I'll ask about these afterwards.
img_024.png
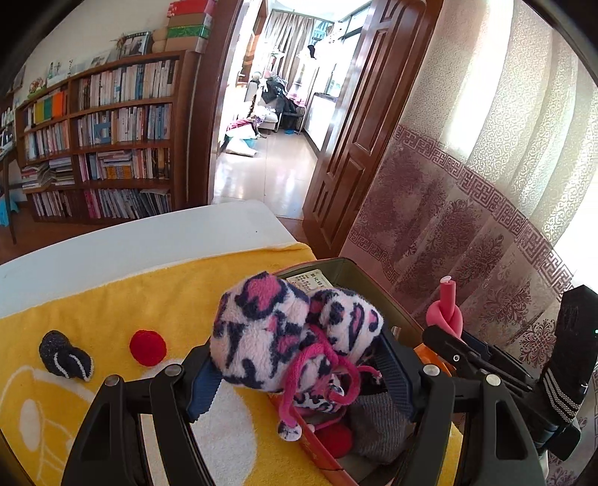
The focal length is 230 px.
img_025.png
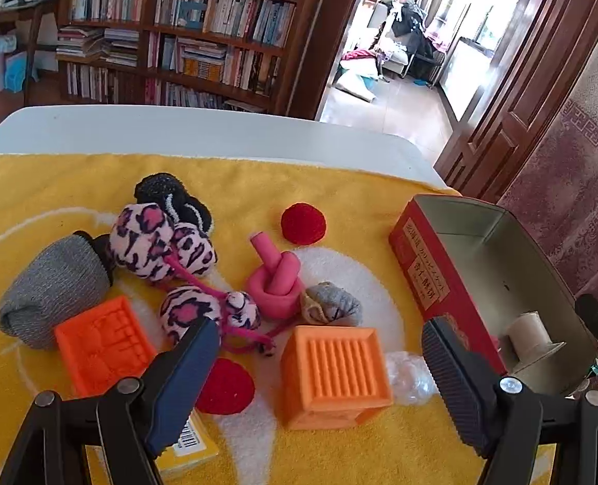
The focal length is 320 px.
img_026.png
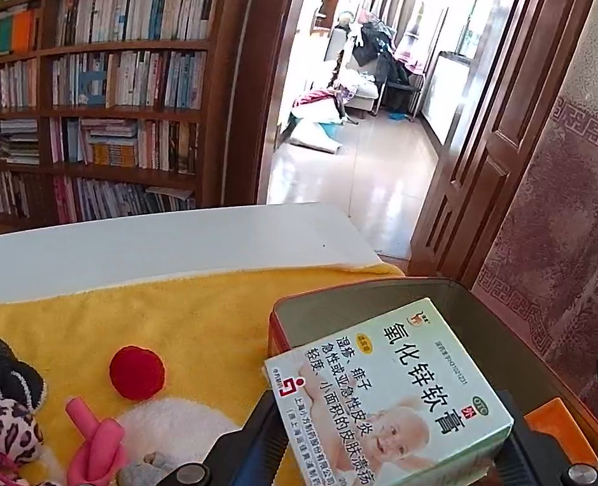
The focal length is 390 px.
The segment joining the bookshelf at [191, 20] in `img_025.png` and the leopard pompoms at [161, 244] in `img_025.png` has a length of 149.7 cm.
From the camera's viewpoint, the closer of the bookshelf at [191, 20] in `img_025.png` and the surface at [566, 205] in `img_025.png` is the surface at [566, 205] in `img_025.png`.
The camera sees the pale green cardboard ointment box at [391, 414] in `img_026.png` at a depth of 8.5 cm.
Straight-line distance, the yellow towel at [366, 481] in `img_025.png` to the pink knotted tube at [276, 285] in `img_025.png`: 15.9 cm.
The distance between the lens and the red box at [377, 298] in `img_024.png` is 29.7 cm.
